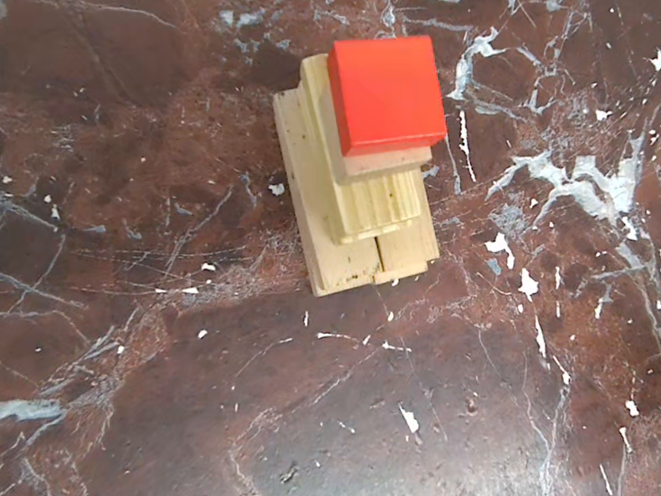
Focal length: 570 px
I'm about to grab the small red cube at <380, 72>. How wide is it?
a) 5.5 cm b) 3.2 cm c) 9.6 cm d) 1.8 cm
b) 3.2 cm
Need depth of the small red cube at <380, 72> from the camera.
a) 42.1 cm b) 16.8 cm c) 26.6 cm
b) 16.8 cm
